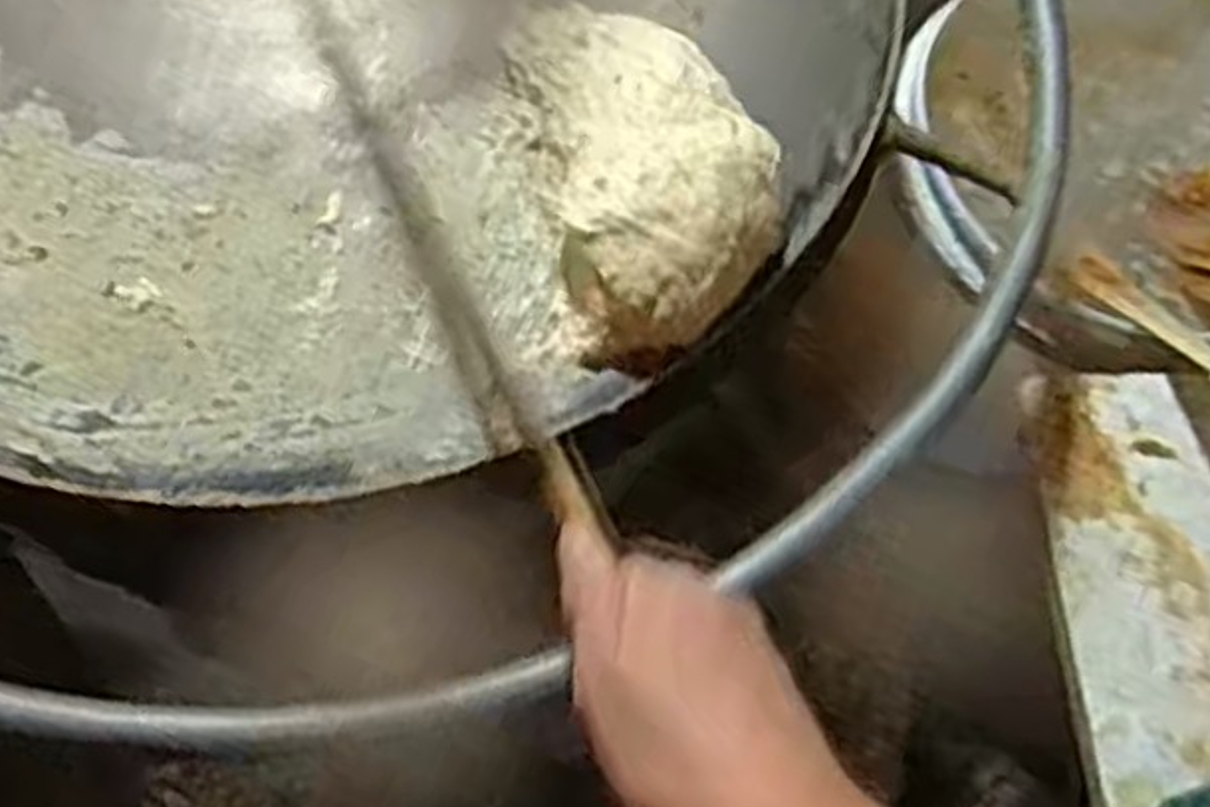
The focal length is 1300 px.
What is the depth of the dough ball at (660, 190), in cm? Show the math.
Opposite edges: (553, 8), (654, 370)
Actual size ≈ 16.2 cm
Apparent size = sqrt((654 - 553)^2 + (370 - 8)^2) = 376 px
Depth = focal length * actual size / apparent size = 1300 * 16.2 / 376 = 56.0 cm
